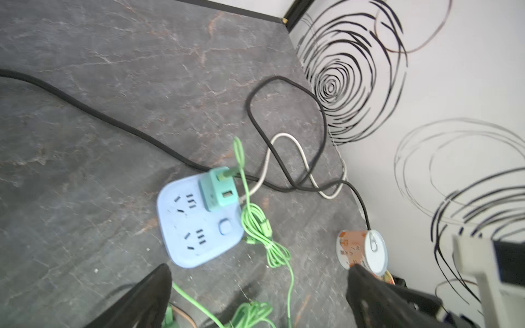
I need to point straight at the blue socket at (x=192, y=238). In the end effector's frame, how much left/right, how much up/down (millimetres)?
Left by 80 millimetres and down by 81 millimetres

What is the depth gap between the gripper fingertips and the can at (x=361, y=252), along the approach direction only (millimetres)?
Roughly 172 millimetres

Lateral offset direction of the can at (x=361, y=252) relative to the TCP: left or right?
Right

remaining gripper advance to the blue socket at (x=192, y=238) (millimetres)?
Roughly 95 millimetres

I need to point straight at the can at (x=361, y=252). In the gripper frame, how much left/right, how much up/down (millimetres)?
Right by 186 millimetres and down by 199 millimetres

